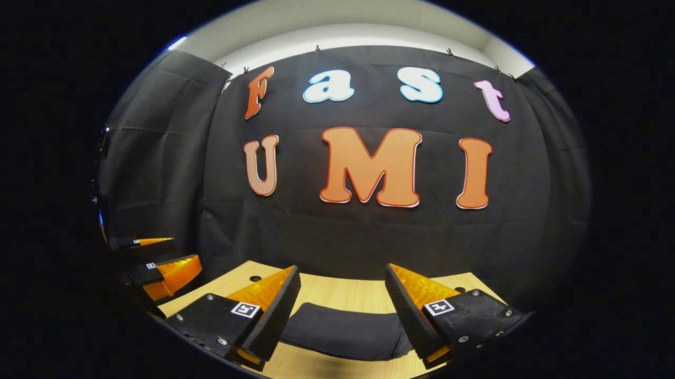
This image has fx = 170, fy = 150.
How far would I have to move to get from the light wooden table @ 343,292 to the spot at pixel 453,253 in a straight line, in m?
About 0.470m
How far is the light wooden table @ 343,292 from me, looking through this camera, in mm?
About 532mm
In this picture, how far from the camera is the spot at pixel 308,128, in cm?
About 60.3cm
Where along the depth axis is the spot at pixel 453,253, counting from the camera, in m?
About 0.521m
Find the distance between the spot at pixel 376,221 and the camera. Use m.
About 0.580m
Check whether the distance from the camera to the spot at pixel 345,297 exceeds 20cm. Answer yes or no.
Yes
